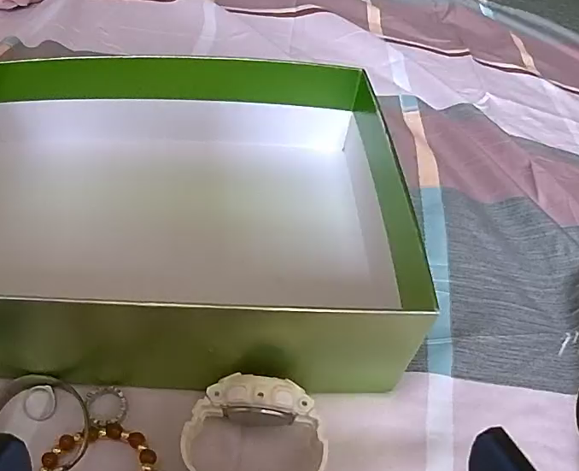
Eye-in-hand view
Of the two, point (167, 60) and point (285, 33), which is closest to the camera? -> The closer one is point (167, 60).
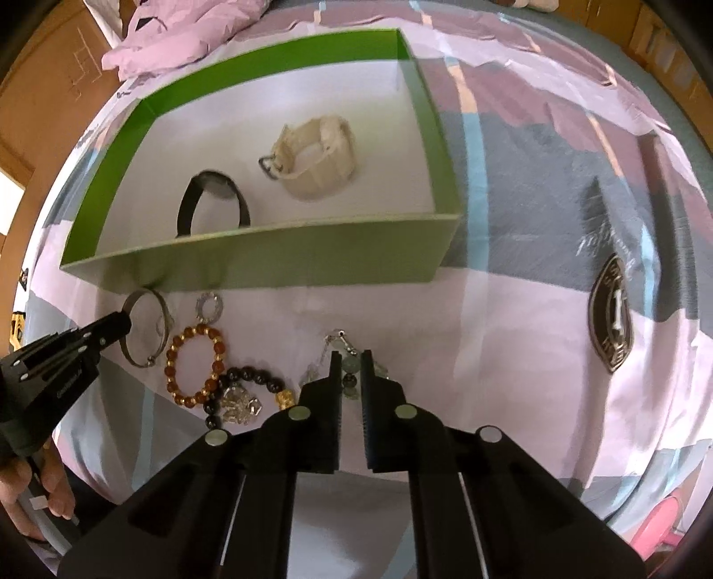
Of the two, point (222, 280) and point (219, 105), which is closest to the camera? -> The closer one is point (222, 280).
